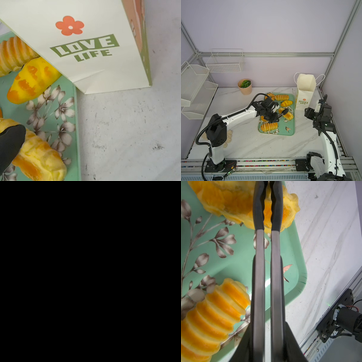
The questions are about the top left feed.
Input: From the camera's point of view, which is nearer: the plump loaf near (41,159) or the surface at (16,2)?
Output: surface at (16,2)
Input: Who's closer to the camera, the pointed roll near (31,79) or the surface at (35,164)?
Output: surface at (35,164)
Input: Judging by depth only, is the surface at (133,120) nearer to the viewer than the surface at (26,36)?
Output: nope
Input: what's the real distance the pointed roll near (31,79) to the plump loaf near (41,159)
(in inches)
Output: 5.3
Input: How far is the surface at (16,2) away from the surface at (18,156)? (in inches)
Output: 7.9
